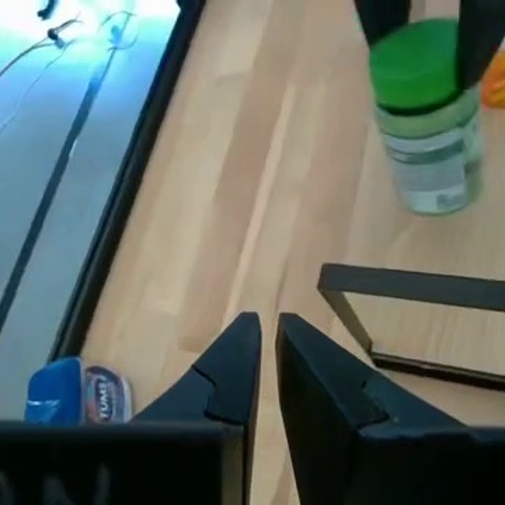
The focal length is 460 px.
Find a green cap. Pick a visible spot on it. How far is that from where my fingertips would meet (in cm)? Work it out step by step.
Where the fingertips would meet: at (269, 336), depth ≈ 11.0 cm
Green cap: at (414, 55), depth ≈ 19.8 cm
Ahead = object depth - fingertip depth = 19.8 - 11.0 = 8.8 cm
Right of the fingertips ≈ 7.2 cm
Down from the fingertips ≈ -10.8 cm
Straight-line distance = sqrt(ahead^2 + right^2 + down^2) = sqrt(8.8^2 + 7.2^2 + (-10.8)^2) = 15.7 cm
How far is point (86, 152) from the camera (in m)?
1.913
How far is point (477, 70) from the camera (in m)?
0.193
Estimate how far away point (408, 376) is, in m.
0.315
